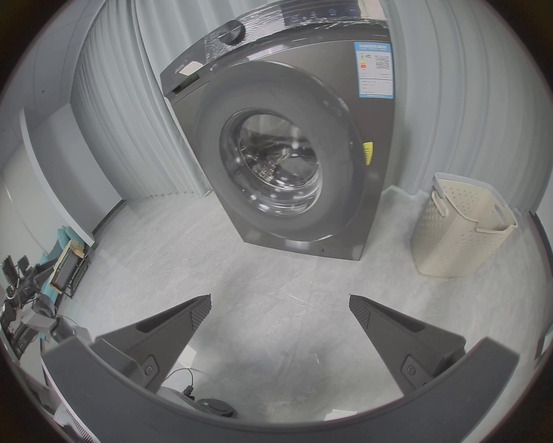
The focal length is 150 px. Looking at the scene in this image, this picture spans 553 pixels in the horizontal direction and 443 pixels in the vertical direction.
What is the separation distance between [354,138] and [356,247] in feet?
1.290

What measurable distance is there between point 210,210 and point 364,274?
3.810ft

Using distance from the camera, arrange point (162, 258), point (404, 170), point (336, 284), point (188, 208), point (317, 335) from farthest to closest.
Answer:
1. point (188, 208)
2. point (162, 258)
3. point (404, 170)
4. point (336, 284)
5. point (317, 335)

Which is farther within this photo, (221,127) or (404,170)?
(404,170)

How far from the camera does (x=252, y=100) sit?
0.951ft

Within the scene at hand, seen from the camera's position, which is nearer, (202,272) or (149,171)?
(202,272)

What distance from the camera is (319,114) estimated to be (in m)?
0.269

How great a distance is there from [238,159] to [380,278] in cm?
71.0

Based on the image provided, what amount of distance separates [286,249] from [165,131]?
1.349 meters

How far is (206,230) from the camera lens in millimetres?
1005

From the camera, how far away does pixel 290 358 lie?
0.405 meters

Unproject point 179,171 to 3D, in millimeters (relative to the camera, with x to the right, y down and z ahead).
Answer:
(-980, -506, 1302)

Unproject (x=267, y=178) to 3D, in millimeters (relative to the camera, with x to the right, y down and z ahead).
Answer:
(-35, -162, 555)

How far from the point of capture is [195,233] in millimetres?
1015

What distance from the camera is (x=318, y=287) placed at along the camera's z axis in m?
0.573

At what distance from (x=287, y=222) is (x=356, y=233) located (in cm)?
24.4

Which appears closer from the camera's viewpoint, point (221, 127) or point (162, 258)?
point (221, 127)

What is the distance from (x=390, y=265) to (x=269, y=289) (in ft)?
1.773

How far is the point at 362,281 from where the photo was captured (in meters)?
0.537

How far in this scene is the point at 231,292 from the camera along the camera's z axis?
0.639 meters

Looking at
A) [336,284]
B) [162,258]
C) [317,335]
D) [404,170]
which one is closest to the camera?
[317,335]

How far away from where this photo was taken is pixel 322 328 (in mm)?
457

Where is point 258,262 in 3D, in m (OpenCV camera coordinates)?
(-0.091, 0.204, 0.725)
